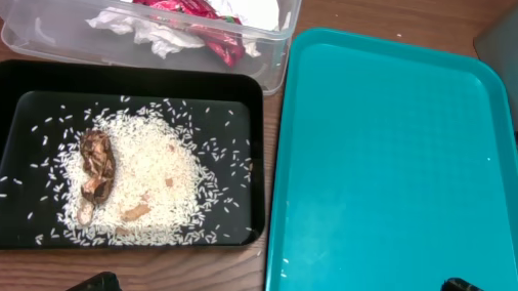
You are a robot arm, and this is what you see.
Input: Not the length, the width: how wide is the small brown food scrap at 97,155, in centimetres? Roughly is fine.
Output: 3 centimetres
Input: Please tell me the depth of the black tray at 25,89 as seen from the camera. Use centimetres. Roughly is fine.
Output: 35 centimetres
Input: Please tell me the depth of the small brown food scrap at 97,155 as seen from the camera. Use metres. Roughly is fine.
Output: 0.32 metres
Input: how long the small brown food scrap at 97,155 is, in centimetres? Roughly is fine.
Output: 7 centimetres
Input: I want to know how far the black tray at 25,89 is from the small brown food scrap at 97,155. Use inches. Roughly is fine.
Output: 5 inches
